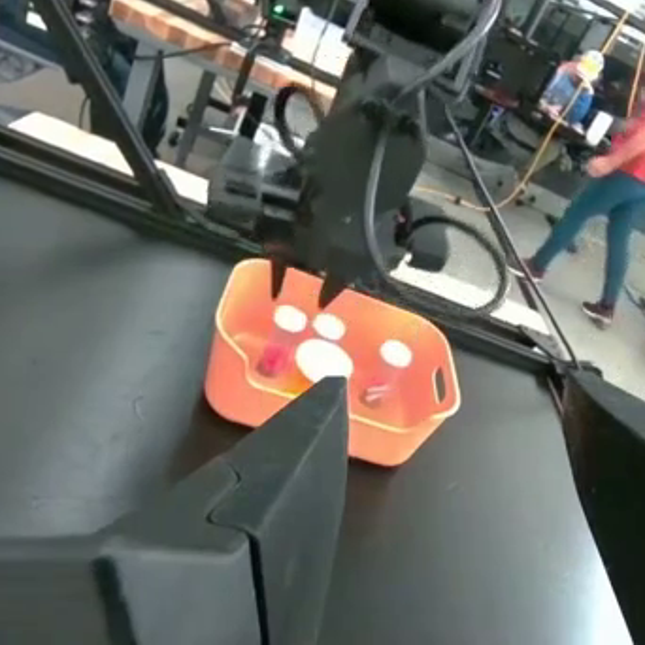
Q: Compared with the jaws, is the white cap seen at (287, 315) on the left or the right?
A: left
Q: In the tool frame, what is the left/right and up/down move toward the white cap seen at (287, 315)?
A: left: 11.6 cm and down: 13.7 cm
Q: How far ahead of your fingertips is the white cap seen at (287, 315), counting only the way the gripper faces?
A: 38.1 cm
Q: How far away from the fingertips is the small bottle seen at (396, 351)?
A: 42.6 cm
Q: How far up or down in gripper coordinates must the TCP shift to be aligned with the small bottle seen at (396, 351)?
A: down: 17.3 cm
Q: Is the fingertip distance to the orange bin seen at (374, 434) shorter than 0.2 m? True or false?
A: false
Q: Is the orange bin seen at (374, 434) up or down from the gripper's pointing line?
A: down
